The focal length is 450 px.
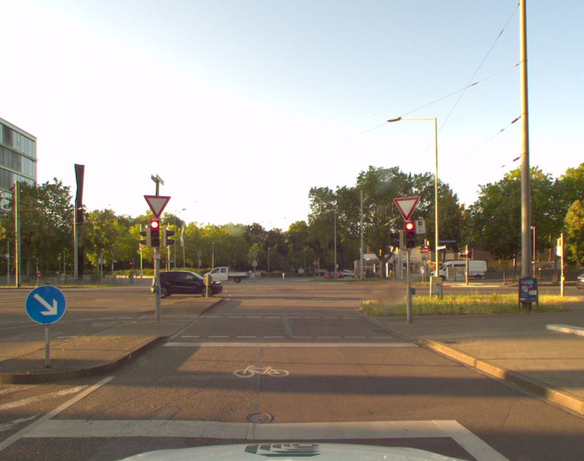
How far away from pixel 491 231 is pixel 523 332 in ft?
182

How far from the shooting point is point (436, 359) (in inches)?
318

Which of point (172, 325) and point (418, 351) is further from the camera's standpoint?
point (172, 325)

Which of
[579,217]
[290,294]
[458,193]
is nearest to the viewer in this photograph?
[290,294]

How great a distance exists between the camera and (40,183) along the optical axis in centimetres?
7225

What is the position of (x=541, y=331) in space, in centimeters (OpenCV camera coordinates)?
(596, 241, 1094)

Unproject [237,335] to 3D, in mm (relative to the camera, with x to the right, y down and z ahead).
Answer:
(-1396, 2641, 11311)

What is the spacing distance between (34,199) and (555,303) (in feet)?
241

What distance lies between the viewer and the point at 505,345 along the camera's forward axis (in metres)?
8.82

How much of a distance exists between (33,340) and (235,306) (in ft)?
32.0

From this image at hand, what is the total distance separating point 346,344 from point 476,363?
9.86 feet

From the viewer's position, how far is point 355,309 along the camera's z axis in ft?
63.1

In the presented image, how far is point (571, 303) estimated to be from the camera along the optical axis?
19.4 meters

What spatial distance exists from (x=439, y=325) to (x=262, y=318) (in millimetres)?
5807

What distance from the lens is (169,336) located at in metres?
11.0

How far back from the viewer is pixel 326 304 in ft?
69.6

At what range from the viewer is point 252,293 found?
29.3 meters

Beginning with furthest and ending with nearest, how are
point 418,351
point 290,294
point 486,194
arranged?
point 486,194
point 290,294
point 418,351

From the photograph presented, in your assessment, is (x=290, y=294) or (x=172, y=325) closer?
(x=172, y=325)

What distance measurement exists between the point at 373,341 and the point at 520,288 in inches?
366

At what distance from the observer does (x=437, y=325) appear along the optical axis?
43.7 ft

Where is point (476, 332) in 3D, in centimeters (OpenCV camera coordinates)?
(446, 247, 1101)

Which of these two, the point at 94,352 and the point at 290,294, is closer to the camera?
the point at 94,352
